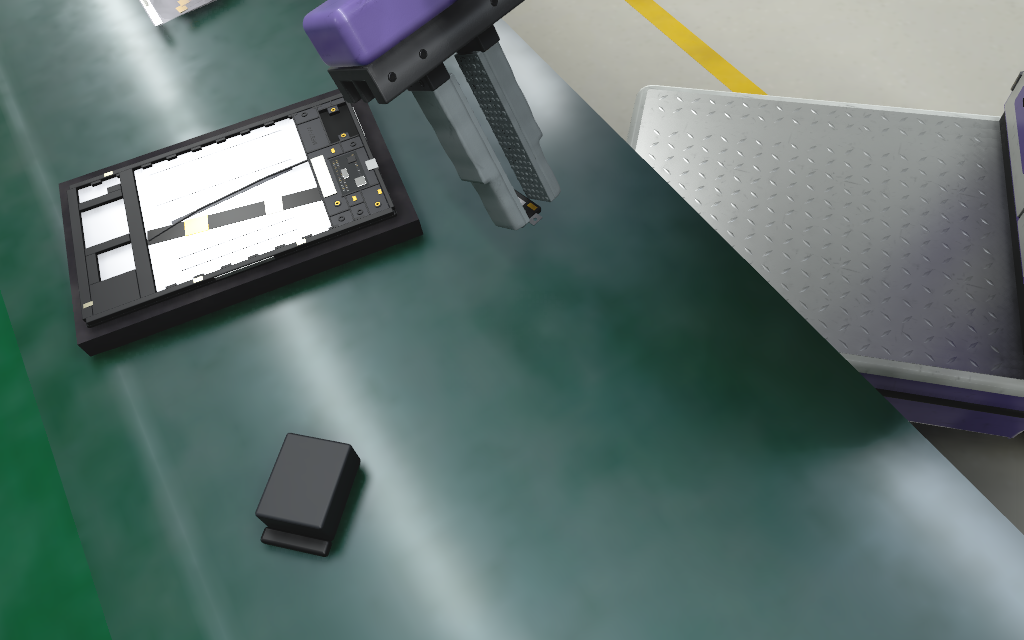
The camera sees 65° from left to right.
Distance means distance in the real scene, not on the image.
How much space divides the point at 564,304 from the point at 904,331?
31.20 inches

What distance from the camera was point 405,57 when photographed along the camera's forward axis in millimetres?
390

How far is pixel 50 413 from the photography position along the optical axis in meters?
0.505

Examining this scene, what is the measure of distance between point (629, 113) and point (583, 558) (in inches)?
53.20

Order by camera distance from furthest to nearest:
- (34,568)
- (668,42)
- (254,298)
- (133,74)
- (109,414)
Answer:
(668,42) → (133,74) → (254,298) → (109,414) → (34,568)

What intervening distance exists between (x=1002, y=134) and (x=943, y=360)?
442mm

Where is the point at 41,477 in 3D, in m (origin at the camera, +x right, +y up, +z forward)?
(-0.283, -0.095, 0.482)

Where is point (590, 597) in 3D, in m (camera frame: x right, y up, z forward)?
(0.041, -0.145, 0.418)

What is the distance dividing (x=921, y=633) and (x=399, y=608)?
10.36 inches

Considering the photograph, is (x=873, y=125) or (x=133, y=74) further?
(x=873, y=125)

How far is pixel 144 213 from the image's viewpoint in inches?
22.05

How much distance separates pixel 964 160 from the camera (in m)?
1.266

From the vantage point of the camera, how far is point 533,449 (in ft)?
1.524

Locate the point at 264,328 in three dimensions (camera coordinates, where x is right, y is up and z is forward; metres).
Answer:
(-0.162, -0.006, 0.526)

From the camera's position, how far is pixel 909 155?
1.281m

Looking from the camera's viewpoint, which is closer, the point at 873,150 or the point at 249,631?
the point at 249,631

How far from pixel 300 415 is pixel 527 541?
0.525 ft

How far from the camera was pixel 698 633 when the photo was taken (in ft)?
1.327

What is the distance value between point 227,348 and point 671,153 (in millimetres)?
970

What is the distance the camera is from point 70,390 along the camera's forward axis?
512 mm

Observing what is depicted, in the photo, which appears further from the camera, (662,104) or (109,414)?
(662,104)

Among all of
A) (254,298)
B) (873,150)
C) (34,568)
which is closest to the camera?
(34,568)

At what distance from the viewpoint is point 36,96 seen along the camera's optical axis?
26.32 inches
